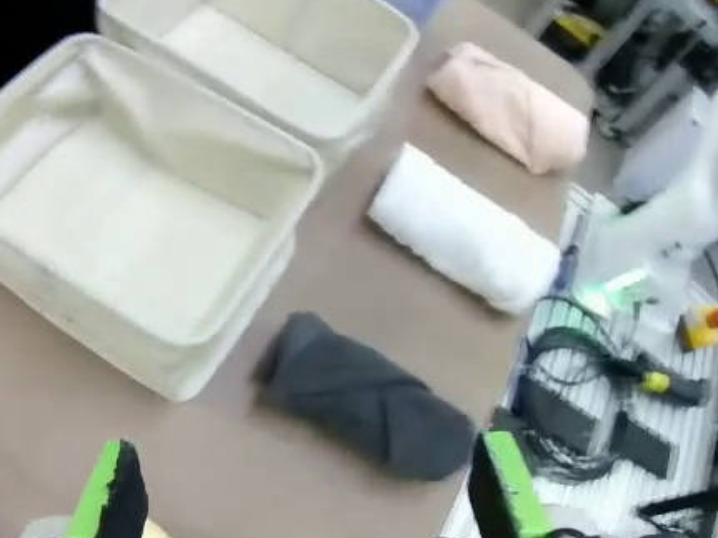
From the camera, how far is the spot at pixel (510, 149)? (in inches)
30.7 inches

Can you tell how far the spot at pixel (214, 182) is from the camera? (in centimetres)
58.8 centimetres

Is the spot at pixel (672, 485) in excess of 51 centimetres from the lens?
Yep

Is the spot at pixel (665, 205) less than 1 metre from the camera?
Yep

